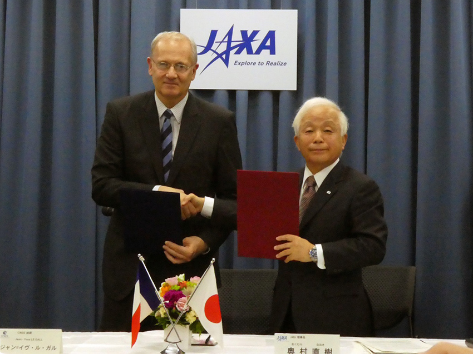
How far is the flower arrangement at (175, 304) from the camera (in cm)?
426.7
